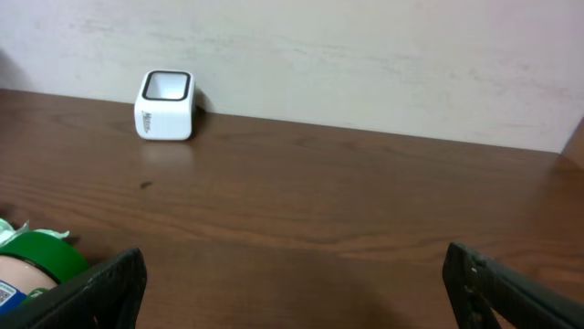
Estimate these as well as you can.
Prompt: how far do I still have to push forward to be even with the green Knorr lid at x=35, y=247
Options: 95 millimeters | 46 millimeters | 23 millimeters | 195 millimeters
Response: 95 millimeters

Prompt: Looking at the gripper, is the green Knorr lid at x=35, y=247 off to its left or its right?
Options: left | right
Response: left

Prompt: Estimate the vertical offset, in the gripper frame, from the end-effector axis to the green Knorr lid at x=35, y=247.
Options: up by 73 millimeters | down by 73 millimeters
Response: down by 73 millimeters

